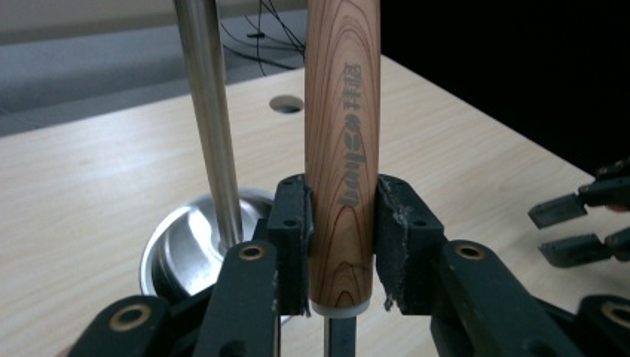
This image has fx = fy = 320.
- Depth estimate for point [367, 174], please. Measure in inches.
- Looks like 3.8 inches.
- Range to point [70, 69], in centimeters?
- It's 207.0 centimeters away.
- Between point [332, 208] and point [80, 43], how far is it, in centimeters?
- It's about 299.3 centimeters.
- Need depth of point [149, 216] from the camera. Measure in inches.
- Depth: 11.8 inches.
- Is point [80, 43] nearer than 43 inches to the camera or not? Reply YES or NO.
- NO.
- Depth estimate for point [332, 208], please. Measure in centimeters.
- Its depth is about 9.3 centimeters.
